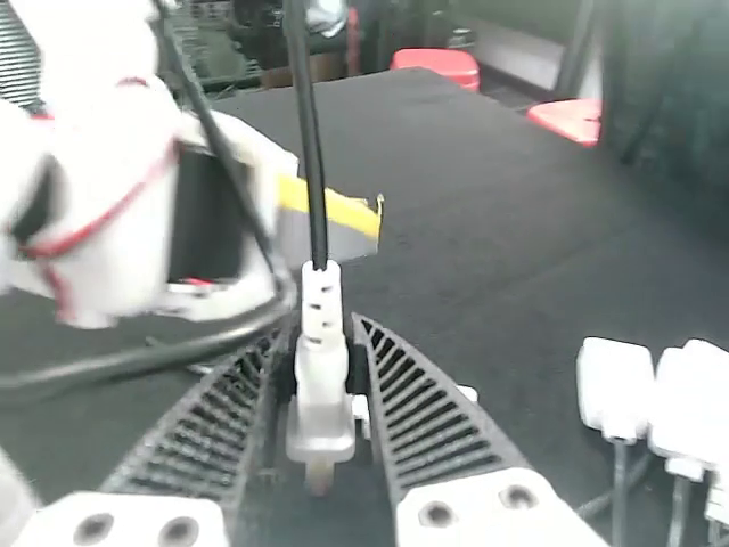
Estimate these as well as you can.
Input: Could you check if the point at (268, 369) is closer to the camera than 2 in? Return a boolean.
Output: False
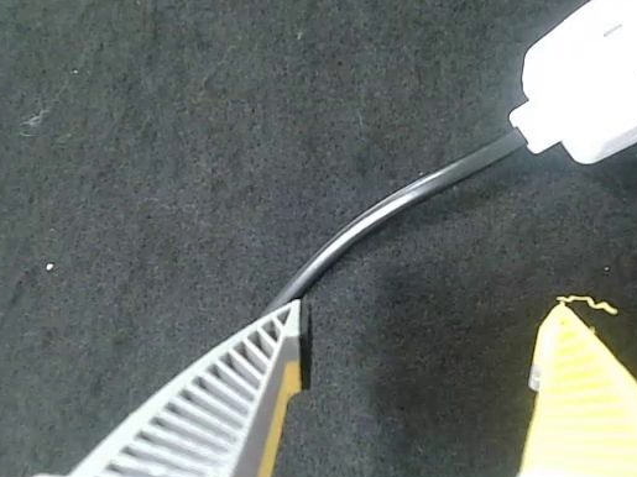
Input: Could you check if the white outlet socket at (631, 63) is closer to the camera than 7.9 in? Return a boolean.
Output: True
